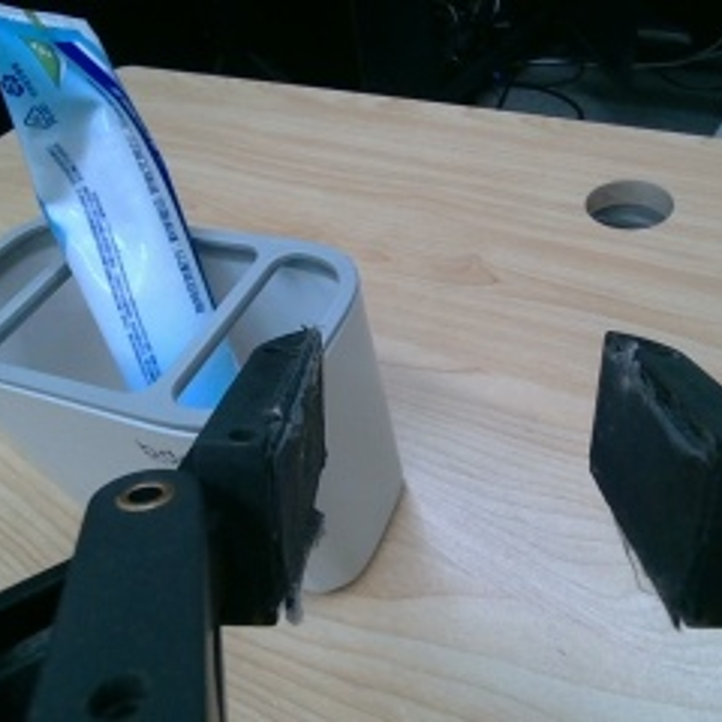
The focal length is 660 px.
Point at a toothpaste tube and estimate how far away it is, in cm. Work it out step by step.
Location: (97, 169)
Edges: (41, 199), (158, 152)
Size in pixels = sqrt((158 - 41)**2 + (199 - 152)**2) = 126 px
Actual size ~ 4.2 cm
Distance from the camera = focal length * actual size / size in pixels = 660 * 4.2 / 126 = 22.0 cm
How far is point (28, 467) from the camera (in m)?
0.316
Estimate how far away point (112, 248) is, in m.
0.210
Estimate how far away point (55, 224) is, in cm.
21.4
